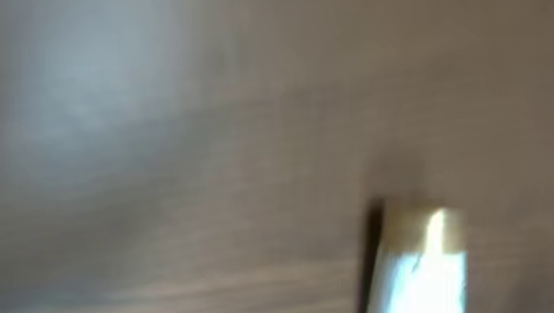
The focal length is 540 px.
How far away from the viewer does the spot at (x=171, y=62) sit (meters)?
I'd say 0.284 m.
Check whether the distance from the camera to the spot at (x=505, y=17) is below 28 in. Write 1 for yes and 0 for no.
1
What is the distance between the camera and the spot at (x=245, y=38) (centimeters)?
Somewhere near 30.3 cm.
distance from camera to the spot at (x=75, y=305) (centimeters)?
It's roughly 27.2 cm from the lens.
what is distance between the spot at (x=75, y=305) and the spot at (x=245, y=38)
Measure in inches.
Looks like 6.7 in.
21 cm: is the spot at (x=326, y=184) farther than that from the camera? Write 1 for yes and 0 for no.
1
